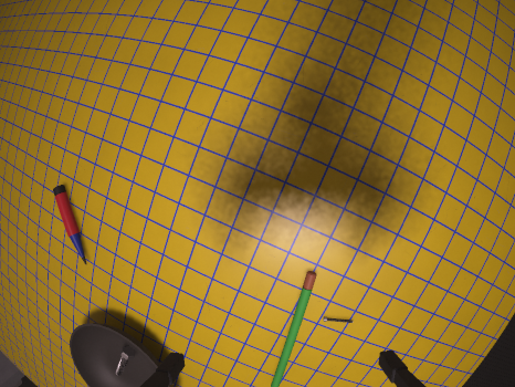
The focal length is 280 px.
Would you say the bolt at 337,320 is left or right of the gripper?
Right, as far as I can tell.
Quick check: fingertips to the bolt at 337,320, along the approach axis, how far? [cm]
Still 12.8 centimeters.
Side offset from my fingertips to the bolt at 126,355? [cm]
Roughly 17.2 centimeters to the left.
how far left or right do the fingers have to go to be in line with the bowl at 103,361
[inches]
From here, 9.0 inches to the left.
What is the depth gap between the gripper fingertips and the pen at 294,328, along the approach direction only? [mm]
About 127 millimeters, forward only.
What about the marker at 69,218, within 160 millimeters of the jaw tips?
no
